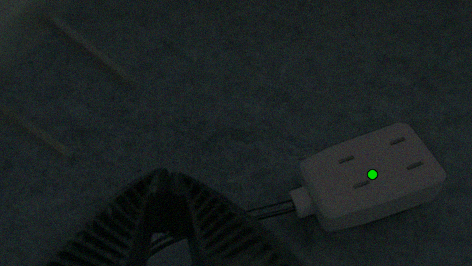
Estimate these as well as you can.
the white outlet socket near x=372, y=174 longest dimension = 0.06 metres
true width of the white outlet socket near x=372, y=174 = 0.03 metres
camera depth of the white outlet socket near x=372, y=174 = 0.15 metres
